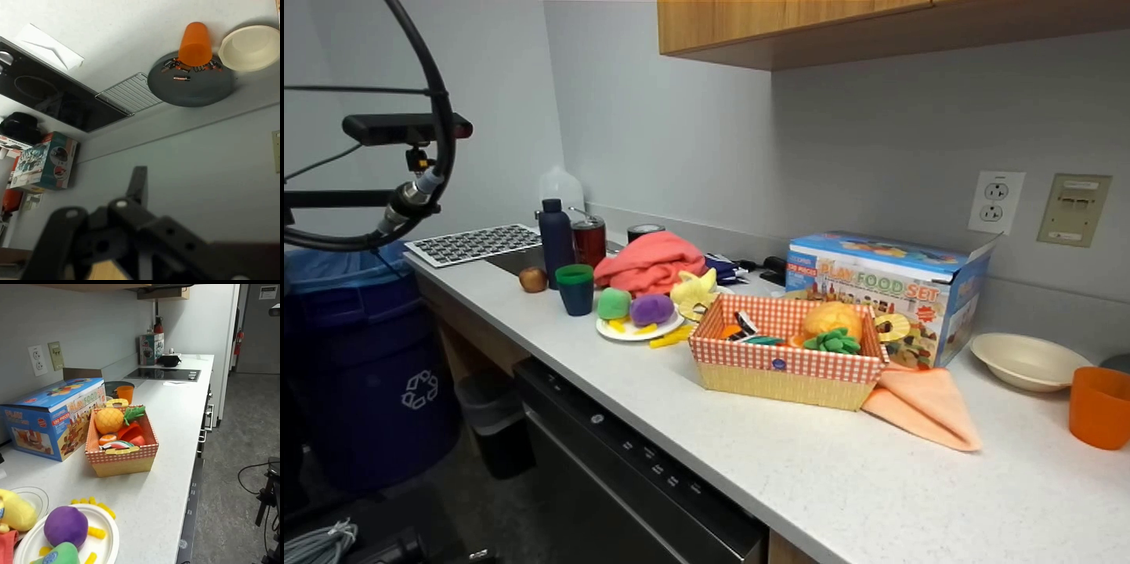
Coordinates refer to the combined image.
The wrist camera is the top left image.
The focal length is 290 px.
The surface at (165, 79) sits 857 millimetres from the camera.
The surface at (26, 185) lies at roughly 1326 millimetres from the camera.
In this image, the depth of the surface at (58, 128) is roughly 1354 millimetres.
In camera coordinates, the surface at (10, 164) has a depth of 1756 millimetres.
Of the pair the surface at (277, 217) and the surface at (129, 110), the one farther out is the surface at (129, 110).
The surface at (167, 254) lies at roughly 83 millimetres from the camera.
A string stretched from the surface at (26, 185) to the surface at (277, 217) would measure 1075 millimetres.
